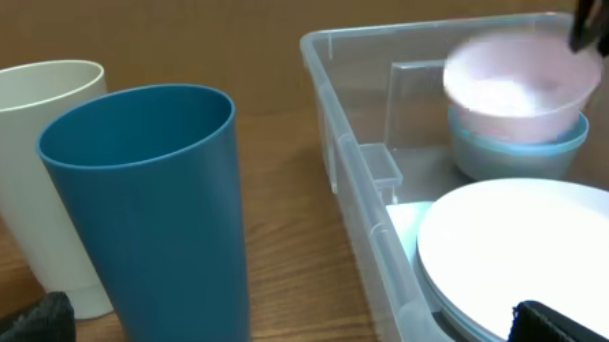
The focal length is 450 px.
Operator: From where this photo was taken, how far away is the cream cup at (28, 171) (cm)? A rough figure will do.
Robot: 25 cm.
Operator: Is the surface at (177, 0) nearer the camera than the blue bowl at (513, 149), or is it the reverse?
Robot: The blue bowl at (513, 149).
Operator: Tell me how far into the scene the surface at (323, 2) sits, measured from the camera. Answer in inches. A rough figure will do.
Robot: 22 in.
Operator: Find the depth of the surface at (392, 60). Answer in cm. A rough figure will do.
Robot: 45 cm.
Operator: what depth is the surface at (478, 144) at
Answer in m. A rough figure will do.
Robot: 0.39 m.
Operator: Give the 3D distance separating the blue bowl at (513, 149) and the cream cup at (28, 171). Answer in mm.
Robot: 354 mm.
